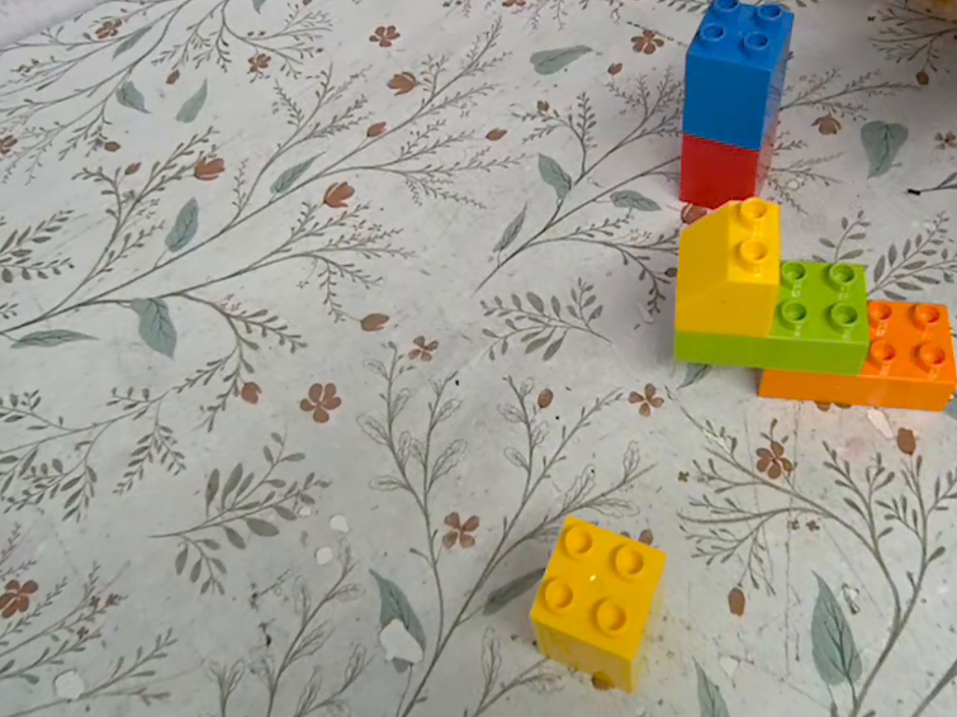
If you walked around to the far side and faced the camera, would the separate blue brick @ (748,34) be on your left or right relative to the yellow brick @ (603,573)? left
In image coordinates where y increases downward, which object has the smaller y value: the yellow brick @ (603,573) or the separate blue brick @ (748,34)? the separate blue brick
